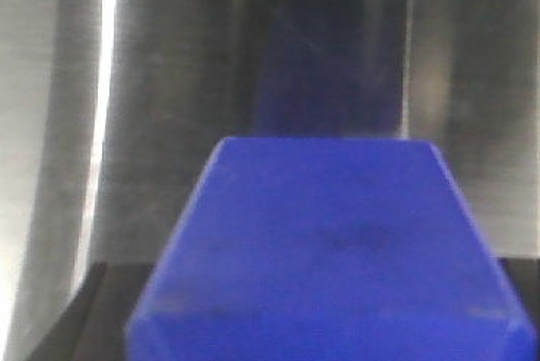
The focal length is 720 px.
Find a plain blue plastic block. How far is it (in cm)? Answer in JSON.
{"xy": [332, 335], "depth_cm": 6.8}
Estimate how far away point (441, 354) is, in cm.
6.7
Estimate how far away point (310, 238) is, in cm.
8.5
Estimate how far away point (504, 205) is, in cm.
18.7
